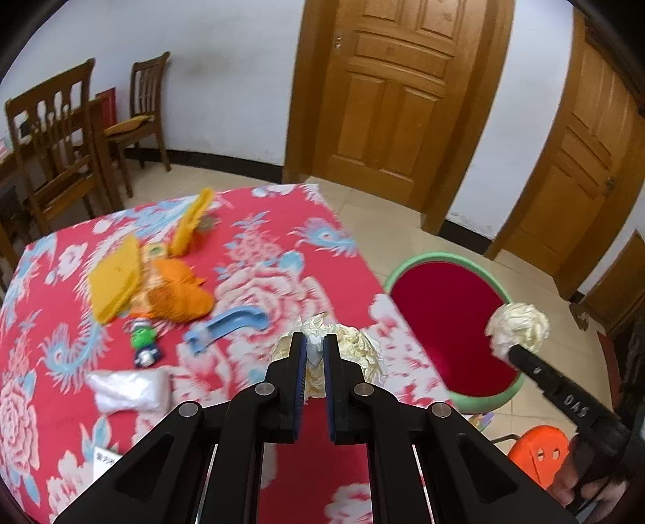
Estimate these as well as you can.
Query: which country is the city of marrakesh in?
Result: marrakesh is in morocco.
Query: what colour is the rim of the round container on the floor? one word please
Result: green
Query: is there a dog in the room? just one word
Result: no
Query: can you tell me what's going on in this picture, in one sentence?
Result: a black gripper reaches toward a table with a flowery cloth and assorted small items on it, in a room with wooden doors, chairs and a round green-rimmed bin, while another gripper holds a crumpled cream-coloured item over the bin.
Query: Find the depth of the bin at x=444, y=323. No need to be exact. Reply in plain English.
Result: Looks like 44 cm.
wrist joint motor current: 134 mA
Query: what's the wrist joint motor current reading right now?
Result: the wrist joint motor current is 134 mA.
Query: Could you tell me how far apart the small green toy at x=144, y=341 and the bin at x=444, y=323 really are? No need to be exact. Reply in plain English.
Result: 48 cm
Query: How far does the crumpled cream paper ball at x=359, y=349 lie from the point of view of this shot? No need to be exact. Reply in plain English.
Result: The depth is 13 cm.
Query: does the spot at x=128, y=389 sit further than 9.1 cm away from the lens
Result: yes
